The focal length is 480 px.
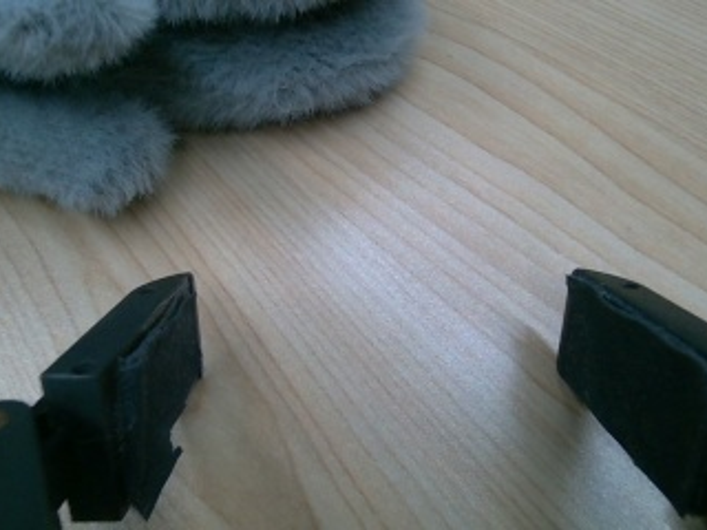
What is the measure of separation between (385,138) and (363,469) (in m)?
0.09

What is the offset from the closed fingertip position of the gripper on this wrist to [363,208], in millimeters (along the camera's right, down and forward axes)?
(-2, -23, 12)

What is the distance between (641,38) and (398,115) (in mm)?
91

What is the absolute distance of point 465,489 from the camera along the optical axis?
9.4 centimetres

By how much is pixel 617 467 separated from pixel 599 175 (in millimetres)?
75

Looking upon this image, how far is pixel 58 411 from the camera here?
0.194ft

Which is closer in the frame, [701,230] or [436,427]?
[436,427]

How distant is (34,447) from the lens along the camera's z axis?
0.05 meters

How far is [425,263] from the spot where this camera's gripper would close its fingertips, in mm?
16

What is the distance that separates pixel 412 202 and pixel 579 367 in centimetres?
5.8

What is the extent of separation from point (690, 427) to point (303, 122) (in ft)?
0.37

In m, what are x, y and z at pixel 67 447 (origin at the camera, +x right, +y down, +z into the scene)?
(-0.037, 0.023, 0.059)

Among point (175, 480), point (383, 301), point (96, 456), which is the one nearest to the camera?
point (96, 456)

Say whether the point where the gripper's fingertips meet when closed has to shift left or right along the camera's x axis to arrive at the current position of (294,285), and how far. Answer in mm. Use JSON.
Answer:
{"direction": "left", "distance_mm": 19}

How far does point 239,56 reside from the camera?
125mm

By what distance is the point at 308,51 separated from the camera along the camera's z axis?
0.13m

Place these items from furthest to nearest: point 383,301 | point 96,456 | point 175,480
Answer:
point 383,301
point 175,480
point 96,456

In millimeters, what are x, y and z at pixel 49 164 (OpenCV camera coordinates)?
(-73, -24, 111)

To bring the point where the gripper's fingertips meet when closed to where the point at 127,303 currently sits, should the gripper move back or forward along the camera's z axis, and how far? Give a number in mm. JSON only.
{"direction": "back", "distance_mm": 35}

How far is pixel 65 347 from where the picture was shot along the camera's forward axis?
0.10 metres

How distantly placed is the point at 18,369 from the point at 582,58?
180 mm

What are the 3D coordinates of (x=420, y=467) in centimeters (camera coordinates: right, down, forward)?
(1.3, 4.0, 9.6)

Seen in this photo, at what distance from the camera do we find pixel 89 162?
11.0cm

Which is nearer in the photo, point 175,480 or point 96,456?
point 96,456

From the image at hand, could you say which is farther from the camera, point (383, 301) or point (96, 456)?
point (383, 301)

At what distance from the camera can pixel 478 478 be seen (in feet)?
0.31

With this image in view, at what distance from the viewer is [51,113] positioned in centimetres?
11.3
